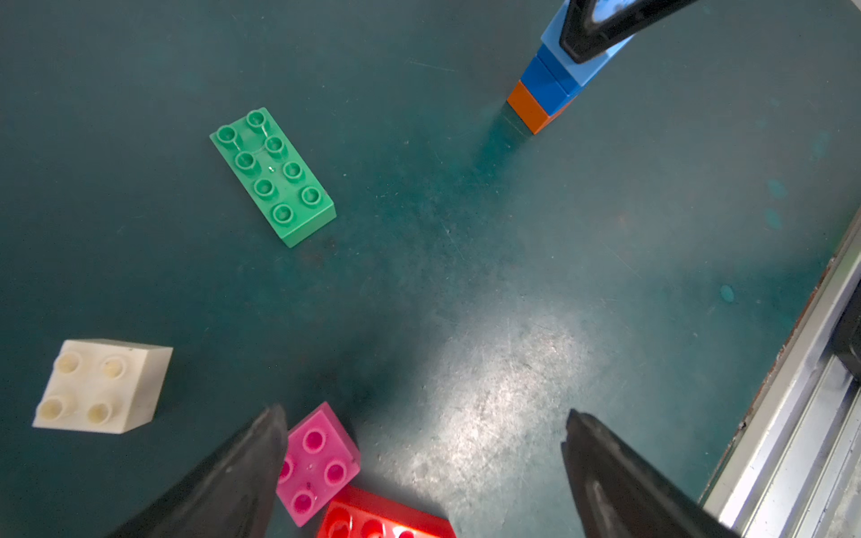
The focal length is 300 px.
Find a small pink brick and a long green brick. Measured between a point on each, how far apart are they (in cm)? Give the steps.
Small pink brick: pixel (324, 458), depth ≈ 13.2 cm
Long green brick: pixel (294, 202), depth ≈ 15.4 cm
Gap across the image ≈ 11.2 cm
Depth gap = 15.4 - 13.2 = 2.2 cm
Total distance = √(gap across the image² + depth gap²) = √(11.2² + 2.2²) = 11.4 cm
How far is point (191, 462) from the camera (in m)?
0.14
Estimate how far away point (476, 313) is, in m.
0.18
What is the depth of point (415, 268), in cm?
17.4
